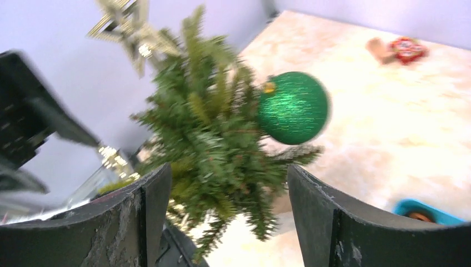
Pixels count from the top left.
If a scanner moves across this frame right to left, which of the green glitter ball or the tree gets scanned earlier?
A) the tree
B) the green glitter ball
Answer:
B
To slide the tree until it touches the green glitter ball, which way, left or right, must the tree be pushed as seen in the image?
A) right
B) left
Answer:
A
